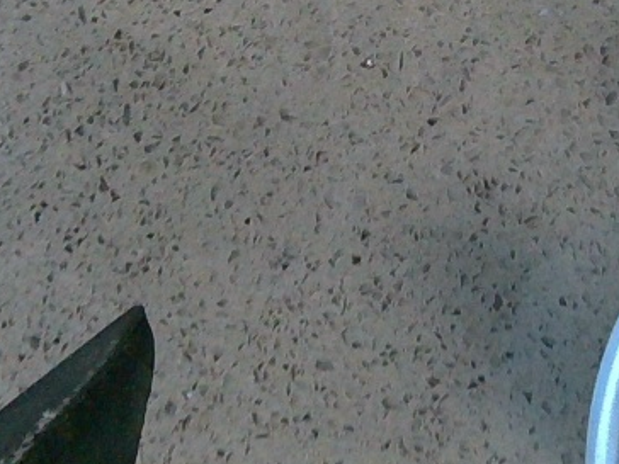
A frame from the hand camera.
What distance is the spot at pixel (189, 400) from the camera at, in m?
about 0.164m
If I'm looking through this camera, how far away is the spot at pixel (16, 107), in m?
about 0.180m
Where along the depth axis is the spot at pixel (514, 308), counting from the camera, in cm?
about 15.8cm
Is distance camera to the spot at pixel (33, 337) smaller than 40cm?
yes
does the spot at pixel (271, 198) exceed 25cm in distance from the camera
no
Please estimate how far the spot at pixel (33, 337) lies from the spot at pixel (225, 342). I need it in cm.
about 4.7cm
